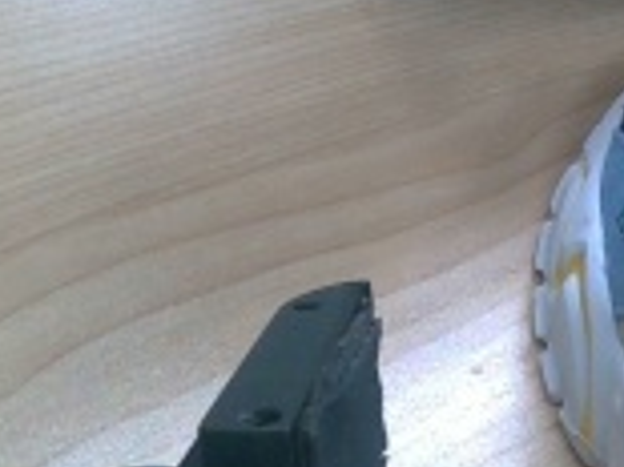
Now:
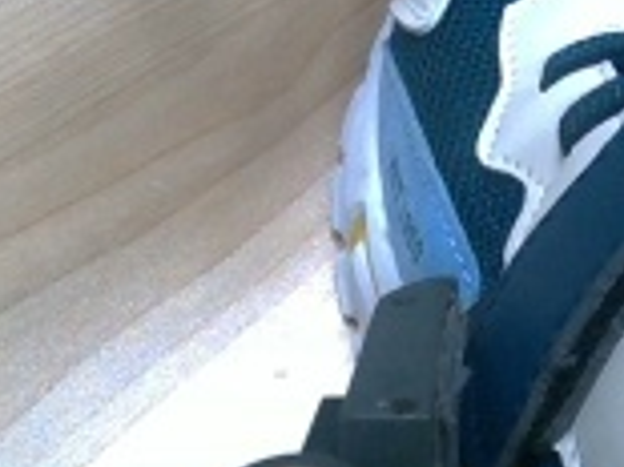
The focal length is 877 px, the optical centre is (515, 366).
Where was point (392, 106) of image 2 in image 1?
out of view
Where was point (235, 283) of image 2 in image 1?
[450, 292]
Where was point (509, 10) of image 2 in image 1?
out of view
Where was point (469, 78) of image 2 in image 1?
out of view
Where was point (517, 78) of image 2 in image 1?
out of view
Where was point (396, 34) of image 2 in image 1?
out of view
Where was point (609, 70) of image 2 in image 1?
out of view
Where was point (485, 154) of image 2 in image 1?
out of view
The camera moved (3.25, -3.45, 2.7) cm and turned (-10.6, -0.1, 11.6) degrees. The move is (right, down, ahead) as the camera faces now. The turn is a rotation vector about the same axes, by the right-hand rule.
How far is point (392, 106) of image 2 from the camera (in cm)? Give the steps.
In image 1: out of view, so can't triangulate
Estimated depth ≈ 14.7 cm
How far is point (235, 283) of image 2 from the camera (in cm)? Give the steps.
In image 1: (450, 292)
Lens distortion: small
Corrected for the turn = (450, 292) rotated by (10.6, 0.1, -11.6) degrees = (419, 140)
Disparity in x = 419 − 235 = 184 px
Pixels from centre = 419 − 515 = -96 px
Depth = (focal length × move right − pixels from centre × move ahead) / disparity = (877 × 3.25 − (-96) × 2.7) / 184 = (2850.25 − (-259.2)) / 184 = 3109.45 / 184 = 16.9 cm
